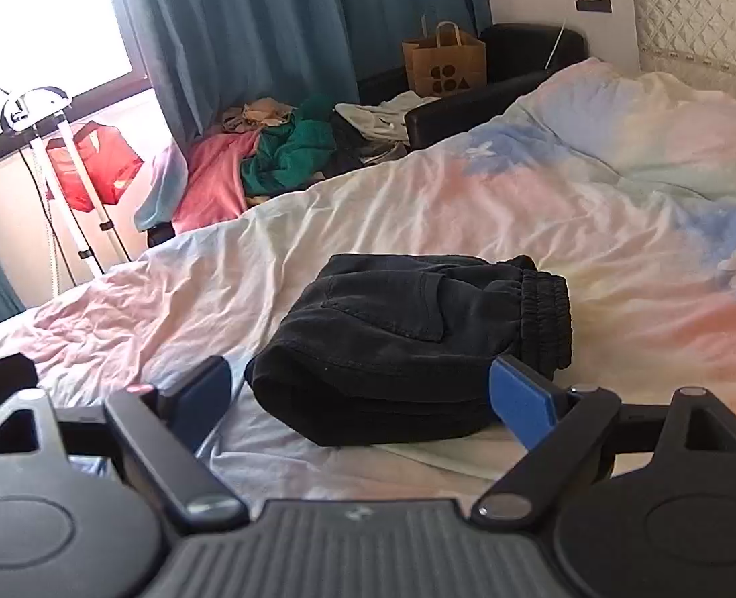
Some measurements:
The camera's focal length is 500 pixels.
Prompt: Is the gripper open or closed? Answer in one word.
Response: Open

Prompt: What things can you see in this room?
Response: There is a bed with a folded black garment on it, a pile of clothes, a paper bag, blue curtains, a window and a gripper in front.

Prompt: checking depth order, the pastel bed cover at (688,245) or the spot at pixel (333,86) nearer the camera?
Response: the pastel bed cover at (688,245)

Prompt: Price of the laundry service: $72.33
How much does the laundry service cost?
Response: The laundry service costs $72.33.

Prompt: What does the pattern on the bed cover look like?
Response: It has soft, blurry patches of pastel pink, blue, yellow and green.

Prompt: 3 feet: is the spot at pixel (324,400) farther than that from the camera?
Response: no

